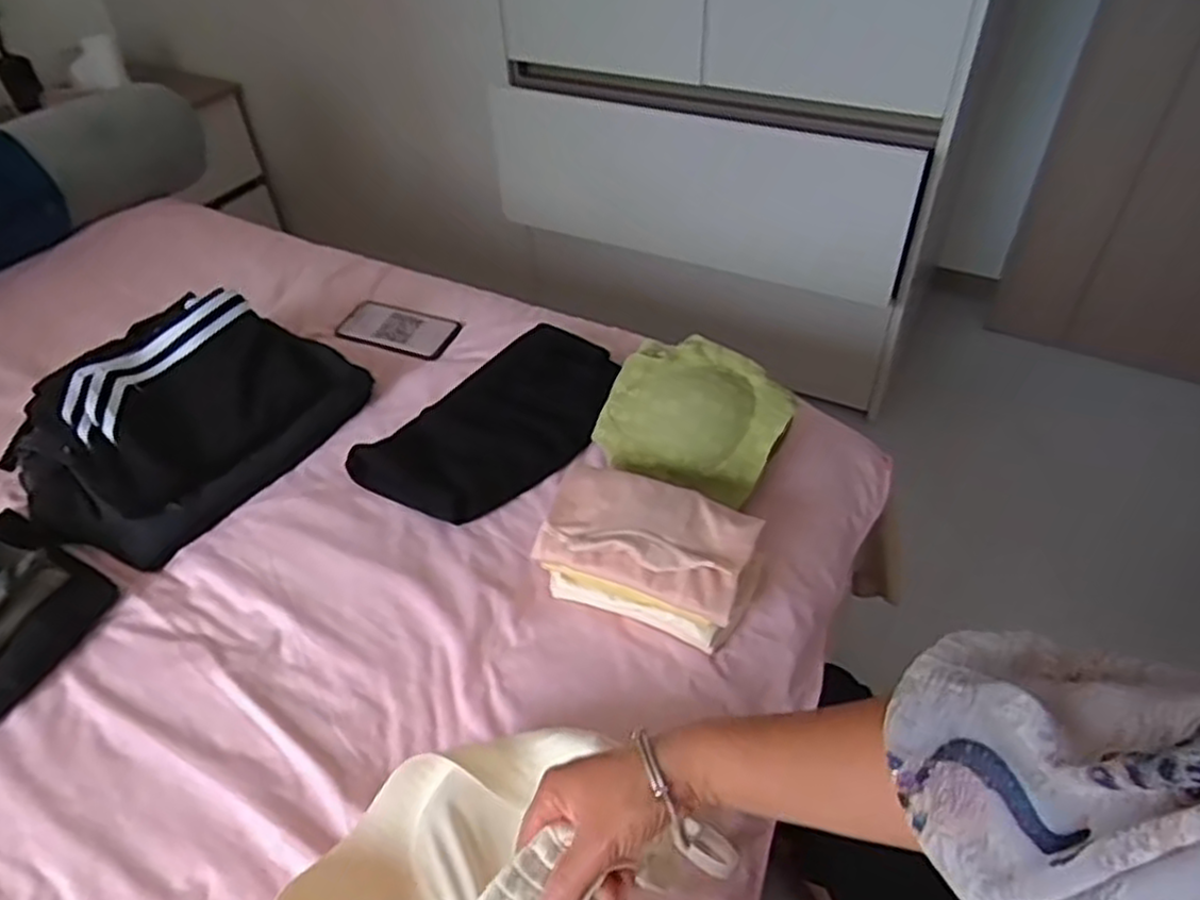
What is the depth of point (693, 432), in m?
0.772
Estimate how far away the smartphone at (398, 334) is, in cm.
105.0
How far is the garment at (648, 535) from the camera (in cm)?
69.8
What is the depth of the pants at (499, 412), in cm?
85.9
